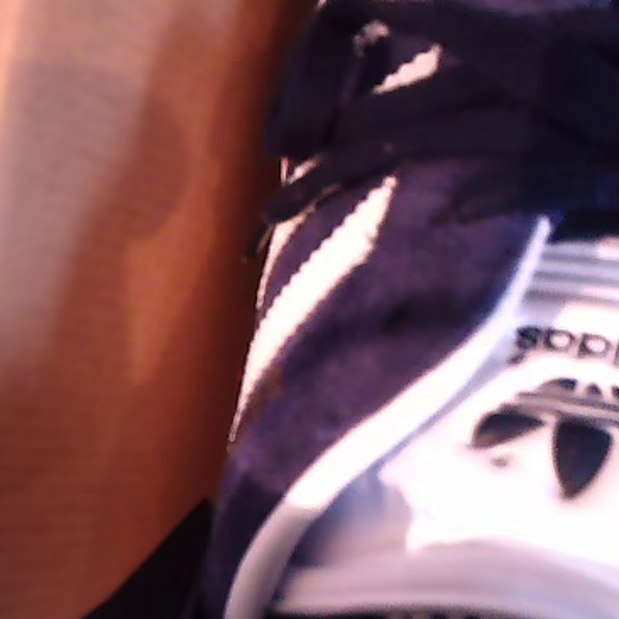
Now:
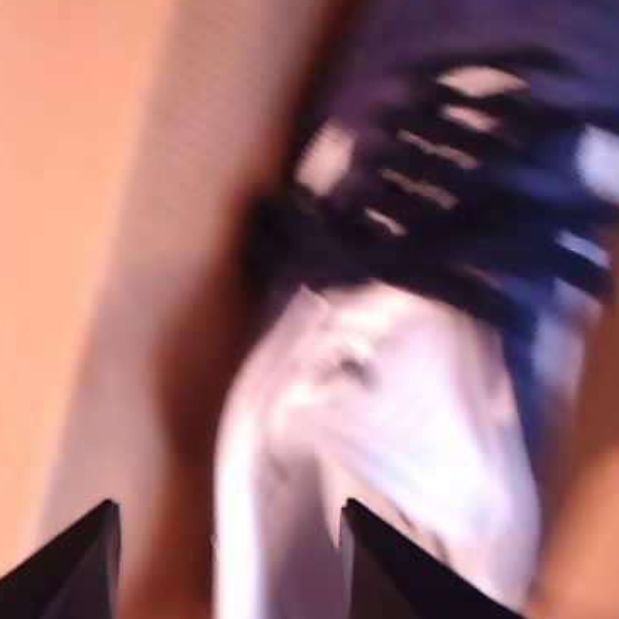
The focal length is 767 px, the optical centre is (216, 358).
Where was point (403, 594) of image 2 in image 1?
on the gripper
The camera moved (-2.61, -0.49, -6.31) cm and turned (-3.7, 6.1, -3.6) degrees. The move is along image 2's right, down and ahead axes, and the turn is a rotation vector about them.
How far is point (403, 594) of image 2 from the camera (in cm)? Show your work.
Same point in image 1: it moves with the camera, so can't triangulate
Depth: about 9.8 cm
